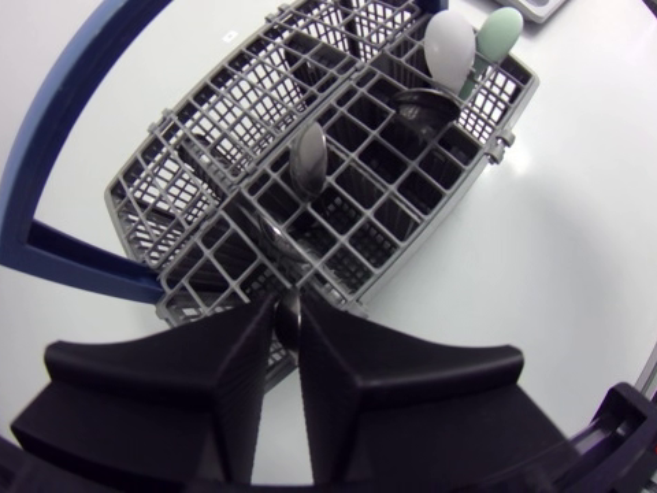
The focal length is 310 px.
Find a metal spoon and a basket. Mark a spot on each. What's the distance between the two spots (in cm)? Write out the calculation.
Metal spoon: pixel (307, 155), depth ≈ 11.0 cm
Basket: pixel (408, 206), depth ≈ 11.5 cm
Offset across the image ≈ 4.4 cm
Depth offset = 11.5 - 11.0 = 0.5 cm
Straight-line distance = sqrt(offset across the image^2 + depth offset^2) = sqrt(4.4^2 + 0.5^2) = 4.4 cm
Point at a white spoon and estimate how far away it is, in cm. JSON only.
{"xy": [449, 40], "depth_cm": 9.8}
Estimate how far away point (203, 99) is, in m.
0.165
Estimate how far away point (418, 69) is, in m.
0.130
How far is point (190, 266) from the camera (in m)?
0.145
